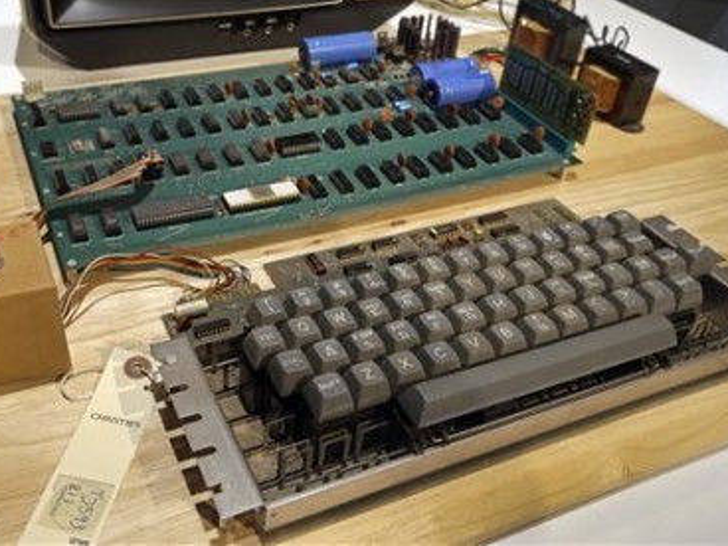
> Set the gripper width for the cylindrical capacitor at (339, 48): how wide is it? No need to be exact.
Approx. 2 cm
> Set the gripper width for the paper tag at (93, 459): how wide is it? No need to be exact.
Approx. 3 cm
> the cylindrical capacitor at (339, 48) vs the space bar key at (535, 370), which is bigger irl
The space bar key
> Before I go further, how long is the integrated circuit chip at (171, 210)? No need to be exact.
Approx. 5 cm
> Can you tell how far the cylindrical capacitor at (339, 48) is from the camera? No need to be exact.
Approx. 94 cm
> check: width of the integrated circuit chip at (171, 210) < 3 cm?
Yes
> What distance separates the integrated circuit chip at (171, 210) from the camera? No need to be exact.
Approx. 76 cm
